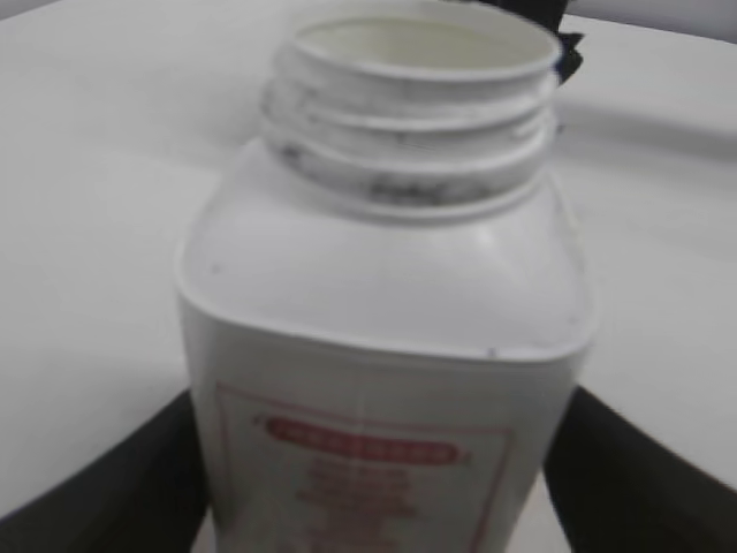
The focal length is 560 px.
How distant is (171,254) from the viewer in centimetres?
20.2

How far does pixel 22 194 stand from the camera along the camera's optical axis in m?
0.21

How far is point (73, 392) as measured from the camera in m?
0.15

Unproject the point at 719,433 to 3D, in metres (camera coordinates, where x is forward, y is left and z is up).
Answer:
(0.163, -0.100, -0.050)

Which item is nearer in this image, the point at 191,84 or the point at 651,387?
the point at 651,387

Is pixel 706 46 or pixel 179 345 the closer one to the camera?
pixel 179 345

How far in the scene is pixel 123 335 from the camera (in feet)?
0.56

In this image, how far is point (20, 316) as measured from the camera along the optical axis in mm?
167

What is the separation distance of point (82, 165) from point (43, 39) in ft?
0.51

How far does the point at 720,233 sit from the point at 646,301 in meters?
0.07

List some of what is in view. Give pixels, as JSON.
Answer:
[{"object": "bottle", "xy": [387, 289]}]

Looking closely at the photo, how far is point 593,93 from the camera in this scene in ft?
1.19

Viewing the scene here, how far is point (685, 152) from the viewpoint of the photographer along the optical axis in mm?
308

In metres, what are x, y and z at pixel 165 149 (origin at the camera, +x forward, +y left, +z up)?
(0.259, 0.092, 0.049)

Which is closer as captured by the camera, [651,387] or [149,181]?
[651,387]

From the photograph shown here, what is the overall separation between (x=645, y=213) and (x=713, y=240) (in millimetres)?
29

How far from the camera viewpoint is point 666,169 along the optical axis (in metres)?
0.29

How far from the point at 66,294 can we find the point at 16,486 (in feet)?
0.22
